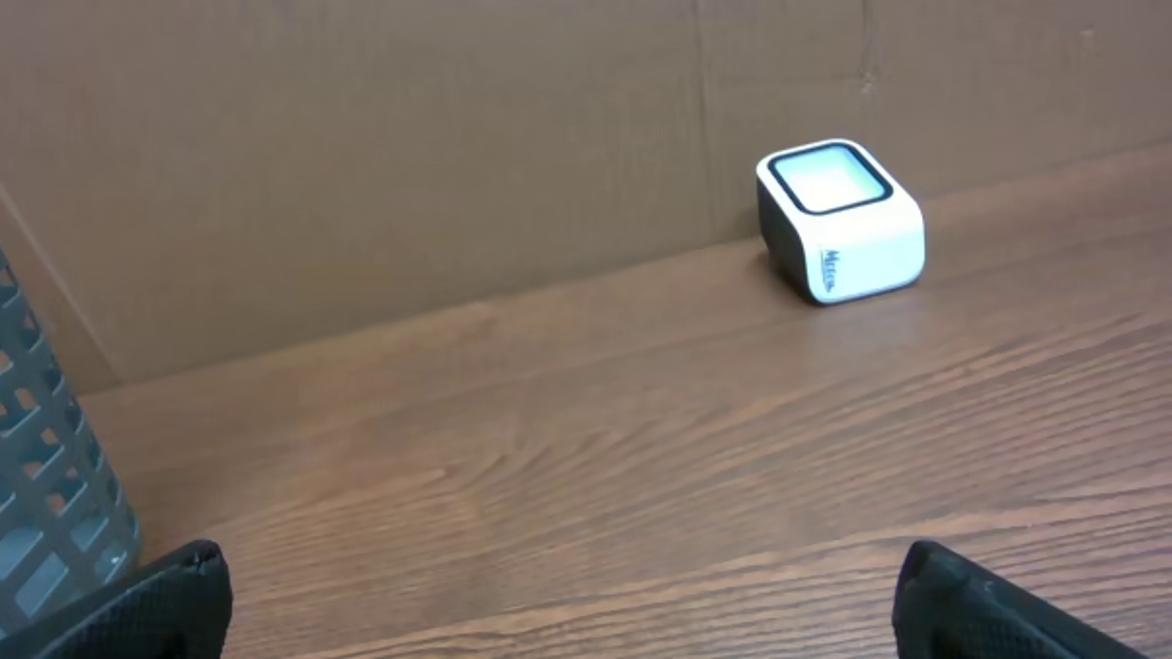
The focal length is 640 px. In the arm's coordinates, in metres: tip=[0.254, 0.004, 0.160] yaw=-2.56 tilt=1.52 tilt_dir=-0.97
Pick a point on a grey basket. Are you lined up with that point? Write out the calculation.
Grey basket: pixel (30, 519)
Where the gripper would land if lowered vertically: below the picture
Error right in the picture ≈ -0.246 m
Error up in the picture ≈ 0.134 m
Picture right, in the arm's axes = (cos(yaw), sin(yaw)) = (cos(-2.56), sin(-2.56)) = (-0.836, -0.549)
Picture up, in the arm's axes = (-sin(yaw), cos(yaw)) = (0.549, -0.836)
Move = error right × picture right + error up × picture up = -0.246 × (-0.836, -0.549) + 0.134 × (0.549, -0.836) = (0.279, 0.023) m
Target = tip + move = (0.254, 0.004) + (0.279, 0.023) = (0.533, 0.027) m
Length of the move = √(0.279² + 0.023²) = 0.280 m
Lined up (within 0.02 m)? 0.280 ≥ 0.02, so no
